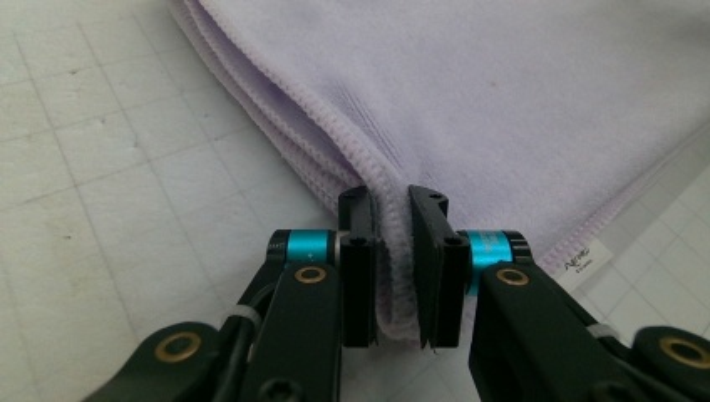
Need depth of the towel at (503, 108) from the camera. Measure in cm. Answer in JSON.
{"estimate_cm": 16.0}
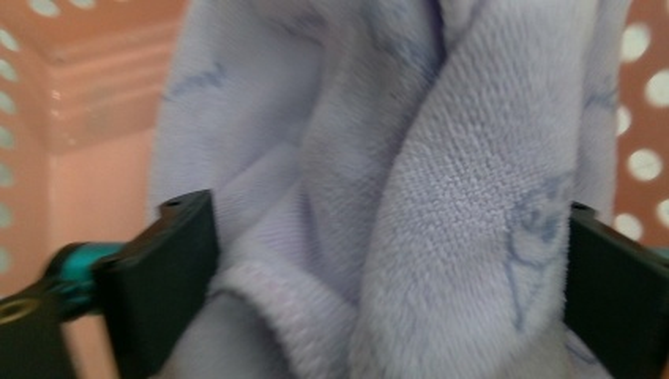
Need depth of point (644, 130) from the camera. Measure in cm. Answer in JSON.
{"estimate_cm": 14.4}
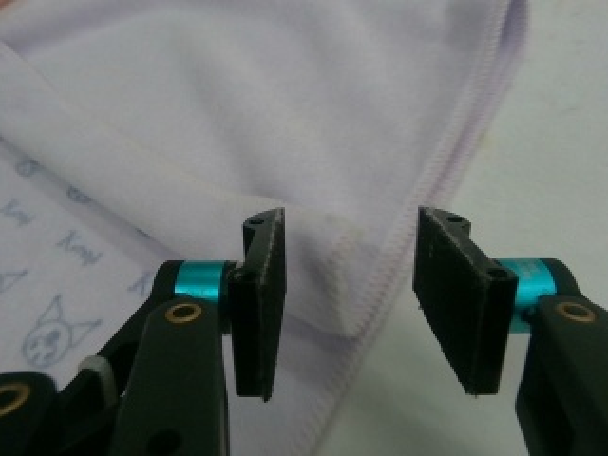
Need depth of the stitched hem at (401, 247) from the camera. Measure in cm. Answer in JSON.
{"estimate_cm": 12.7}
